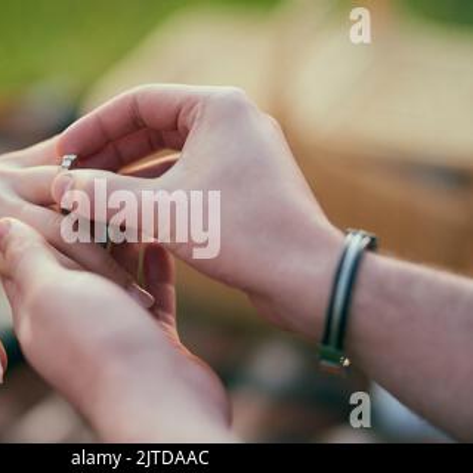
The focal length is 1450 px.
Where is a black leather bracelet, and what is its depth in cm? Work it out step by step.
Pixel: (343, 300)
Edge pixels: (327, 370), (358, 231)
Size in pixels = √((358 - 327)² + (370 - 231)²) = 142 px
Physical size ≈ 6.3 cm
Depth = focal length · physical size / size in pixels = 1450 · 6.3 / 142 = 64.3 cm
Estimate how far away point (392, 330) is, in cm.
63.9
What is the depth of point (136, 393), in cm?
59.5
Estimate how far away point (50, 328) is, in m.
0.617
